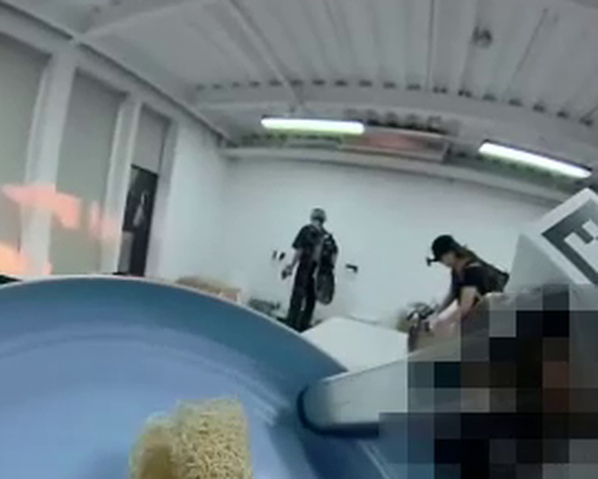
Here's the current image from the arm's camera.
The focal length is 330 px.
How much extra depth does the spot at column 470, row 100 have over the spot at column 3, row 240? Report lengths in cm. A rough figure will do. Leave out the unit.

112

